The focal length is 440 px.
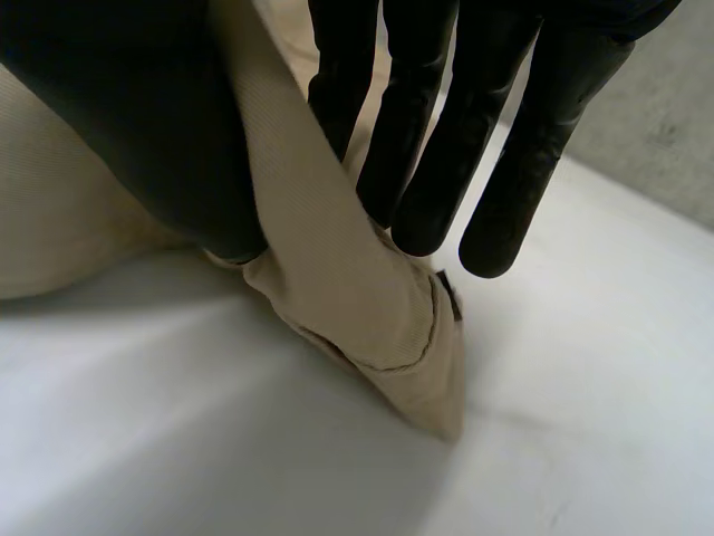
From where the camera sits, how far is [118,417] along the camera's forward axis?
106 mm

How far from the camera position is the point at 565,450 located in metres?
0.144

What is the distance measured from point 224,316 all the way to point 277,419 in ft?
0.133

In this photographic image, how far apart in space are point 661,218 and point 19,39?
1.814ft

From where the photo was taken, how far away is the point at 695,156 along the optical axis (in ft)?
1.612

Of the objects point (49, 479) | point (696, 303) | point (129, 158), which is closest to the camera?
point (129, 158)

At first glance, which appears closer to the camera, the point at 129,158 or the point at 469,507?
the point at 129,158

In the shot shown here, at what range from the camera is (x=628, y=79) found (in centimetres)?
50.9

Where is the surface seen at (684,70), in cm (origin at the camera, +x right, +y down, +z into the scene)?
(36.3, -21.2, 47.8)

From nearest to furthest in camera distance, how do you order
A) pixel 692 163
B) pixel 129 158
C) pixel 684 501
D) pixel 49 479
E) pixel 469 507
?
pixel 129 158
pixel 49 479
pixel 469 507
pixel 684 501
pixel 692 163

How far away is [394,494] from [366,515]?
1.0 cm

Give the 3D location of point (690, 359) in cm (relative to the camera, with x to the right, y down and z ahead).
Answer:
(17.2, 4.8, 22.2)

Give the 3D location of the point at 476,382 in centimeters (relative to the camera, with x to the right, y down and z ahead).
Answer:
(4.4, 4.2, 15.7)

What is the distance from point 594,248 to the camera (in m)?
0.307

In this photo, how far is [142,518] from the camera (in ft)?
0.296

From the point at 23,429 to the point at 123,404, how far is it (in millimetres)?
20

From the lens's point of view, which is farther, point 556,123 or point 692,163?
point 692,163

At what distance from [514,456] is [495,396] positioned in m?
0.023

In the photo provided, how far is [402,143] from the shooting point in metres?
0.135

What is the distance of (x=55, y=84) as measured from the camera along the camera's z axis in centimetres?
5.5

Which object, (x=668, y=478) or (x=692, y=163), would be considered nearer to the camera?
(x=668, y=478)

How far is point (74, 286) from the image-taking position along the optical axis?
0.133 meters

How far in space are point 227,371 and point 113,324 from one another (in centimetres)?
3.6
